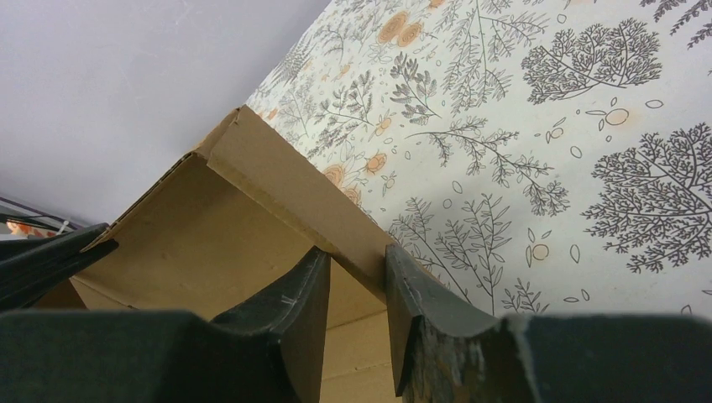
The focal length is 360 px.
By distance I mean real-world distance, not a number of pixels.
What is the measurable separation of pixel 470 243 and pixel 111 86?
680 mm

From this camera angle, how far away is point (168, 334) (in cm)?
3.3

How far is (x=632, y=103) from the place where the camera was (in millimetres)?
163

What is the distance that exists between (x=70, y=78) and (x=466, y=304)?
0.75 meters

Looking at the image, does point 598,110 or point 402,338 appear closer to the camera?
point 402,338

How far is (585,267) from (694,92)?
0.09m

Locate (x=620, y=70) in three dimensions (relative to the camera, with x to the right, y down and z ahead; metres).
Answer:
(0.127, -0.066, 0.175)

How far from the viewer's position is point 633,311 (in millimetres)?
129

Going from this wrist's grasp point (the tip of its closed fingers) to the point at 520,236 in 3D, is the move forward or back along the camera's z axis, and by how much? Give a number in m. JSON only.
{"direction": "forward", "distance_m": 0.022}

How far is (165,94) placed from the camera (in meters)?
0.64

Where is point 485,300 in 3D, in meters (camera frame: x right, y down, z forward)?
(0.059, 0.044, 0.169)

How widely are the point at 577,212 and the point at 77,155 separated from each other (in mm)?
825

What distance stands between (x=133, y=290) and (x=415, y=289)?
7.36 inches

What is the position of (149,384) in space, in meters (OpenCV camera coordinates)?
(-0.018, 0.015, 0.030)

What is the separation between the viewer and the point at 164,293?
0.687ft

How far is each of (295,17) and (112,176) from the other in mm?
484

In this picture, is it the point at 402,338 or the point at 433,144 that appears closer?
the point at 402,338

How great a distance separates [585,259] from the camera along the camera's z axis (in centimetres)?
14.7

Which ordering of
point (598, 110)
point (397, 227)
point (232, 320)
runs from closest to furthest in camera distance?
point (232, 320)
point (598, 110)
point (397, 227)

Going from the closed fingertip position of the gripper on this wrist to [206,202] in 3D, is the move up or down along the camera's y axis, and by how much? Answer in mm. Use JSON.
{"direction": "up", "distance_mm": 20}

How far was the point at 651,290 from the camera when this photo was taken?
0.13 meters

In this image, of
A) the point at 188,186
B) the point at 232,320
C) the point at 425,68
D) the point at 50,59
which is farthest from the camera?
the point at 50,59

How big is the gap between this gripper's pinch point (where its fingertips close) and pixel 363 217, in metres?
0.01

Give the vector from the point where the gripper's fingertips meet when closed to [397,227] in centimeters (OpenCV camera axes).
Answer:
(2.5, -0.5, 8.2)

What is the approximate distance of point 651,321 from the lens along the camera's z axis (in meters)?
0.03

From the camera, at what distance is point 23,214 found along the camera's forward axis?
71.7 centimetres

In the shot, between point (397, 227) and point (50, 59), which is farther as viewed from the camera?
point (50, 59)
